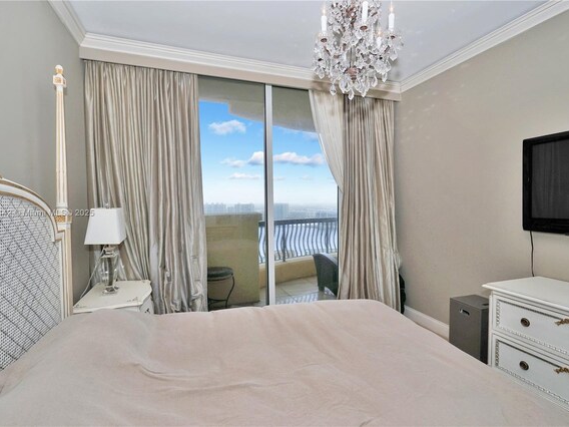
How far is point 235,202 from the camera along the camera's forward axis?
3056mm

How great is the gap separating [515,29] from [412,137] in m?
1.26

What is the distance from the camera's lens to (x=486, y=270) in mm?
2587

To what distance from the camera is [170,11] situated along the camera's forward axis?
214 cm

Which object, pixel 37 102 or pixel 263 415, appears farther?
pixel 37 102

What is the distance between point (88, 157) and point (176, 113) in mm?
823

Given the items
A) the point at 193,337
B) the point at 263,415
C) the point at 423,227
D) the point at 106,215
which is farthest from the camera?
the point at 423,227

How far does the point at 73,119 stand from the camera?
2.24 metres

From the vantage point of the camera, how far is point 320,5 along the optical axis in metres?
2.09

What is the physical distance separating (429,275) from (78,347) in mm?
3141

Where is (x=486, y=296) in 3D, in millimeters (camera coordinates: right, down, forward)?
(1783, 729, 2597)

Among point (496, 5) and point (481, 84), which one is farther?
point (481, 84)

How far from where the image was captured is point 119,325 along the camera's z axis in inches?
53.0

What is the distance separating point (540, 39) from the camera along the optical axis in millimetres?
2170

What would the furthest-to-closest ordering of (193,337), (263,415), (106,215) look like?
1. (106,215)
2. (193,337)
3. (263,415)

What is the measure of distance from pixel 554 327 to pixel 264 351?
5.53ft

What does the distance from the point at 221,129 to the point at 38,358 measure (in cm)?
236

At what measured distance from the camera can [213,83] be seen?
2.91 meters

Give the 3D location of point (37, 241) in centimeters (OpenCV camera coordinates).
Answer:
(-117, 13, 140)

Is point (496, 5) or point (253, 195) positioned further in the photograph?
point (253, 195)

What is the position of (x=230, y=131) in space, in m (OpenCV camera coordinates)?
(-0.54, -0.83, 2.99)

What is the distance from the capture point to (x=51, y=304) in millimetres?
1490

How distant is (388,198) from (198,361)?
2837mm
